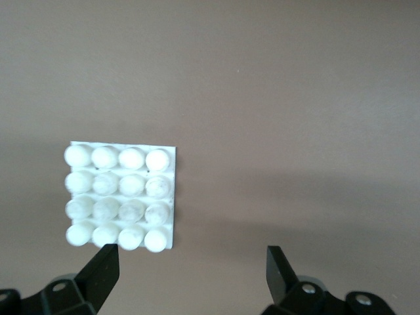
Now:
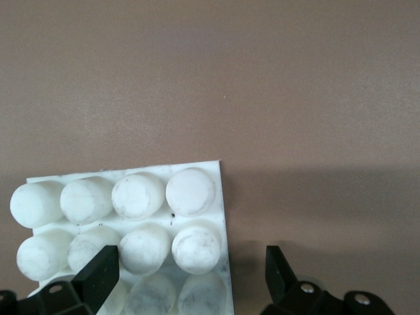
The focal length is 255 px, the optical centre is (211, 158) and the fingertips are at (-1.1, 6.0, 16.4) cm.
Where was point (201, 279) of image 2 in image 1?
[157, 202]
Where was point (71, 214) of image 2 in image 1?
[96, 163]
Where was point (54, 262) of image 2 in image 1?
[85, 185]
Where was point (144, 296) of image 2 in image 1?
[129, 207]
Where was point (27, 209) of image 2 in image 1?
[74, 158]
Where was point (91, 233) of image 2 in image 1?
[106, 174]
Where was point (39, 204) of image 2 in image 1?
[80, 156]
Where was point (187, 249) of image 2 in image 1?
[152, 187]
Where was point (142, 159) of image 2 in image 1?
[135, 140]
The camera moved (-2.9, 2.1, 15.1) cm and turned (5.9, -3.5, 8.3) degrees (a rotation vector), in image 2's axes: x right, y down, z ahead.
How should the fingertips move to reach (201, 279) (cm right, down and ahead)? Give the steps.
Match in image 1: (157, 202)
Lens distortion: small
Corrected for the turn = (157, 202) rotated by (-5.9, 3.5, -8.3) degrees = (181, 235)
Shift in y = 235 − 279 = -44 px
Pixels from centre = 235 − 158 = 77 px
Depth = (focal length × move down − pixels from centre × move ahead) ÷ shift = (255 × 2.1 − 77 × 15.1) ÷ (-44) = (535.5 − 1162.7) ÷ (-44) = -627.2 ÷ (-44) = 14.3 cm
Right of the camera = (x − centre x) × depth ÷ focal length = (201 − 211) × 14.3 ÷ 255 = -0.6 cm
Down from the camera = (y − centre y) × depth ÷ focal length = (279 − 158) × 14.3 ÷ 255 = 6.8 cm
From the fingertips = (right, down, depth) − fingertips = (-0.6, 6.8, 14.3) − (-1.1, 6.0, 16.4) = (0.5, 0.8, -2.1) cm
If I closed now, would that point be between the fingertips? yes
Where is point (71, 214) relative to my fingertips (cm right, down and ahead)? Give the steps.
Match in image 1: (96, 163)
Lens distortion: small
Corrected for the turn = (96, 163) rotated by (-5.9, 3.5, -8.3) degrees = (117, 204)
Shift in x = 117 − 71 = 46 px
Pixels from centre = 117 − 211 = -94 px
Depth = (focal length × move right − pixels from centre × move ahead) ÷ shift = (255 × (-2.9) − (-94) × 15.1) ÷ 46 = (-739.5 − (-1419.4)) ÷ 46 = 679.9 ÷ 46 = 14.8 cm
Right of the camera = (x − centre x) × depth ÷ focal length = (71 − 211) × 14.8 ÷ 255 = -8.1 cm
Down from the camera = (y − centre y) × depth ÷ focal length = (214 − 158) × 14.8 ÷ 255 = 3.3 cm
From the fingertips = (right, down, depth) − fingertips = (-8.1, 3.3, 14.8) − (-1.1, 6.0, 16.4) = (-7.0, -2.7, -1.6) cm
If I closed now, would that point be between the fingertips? no
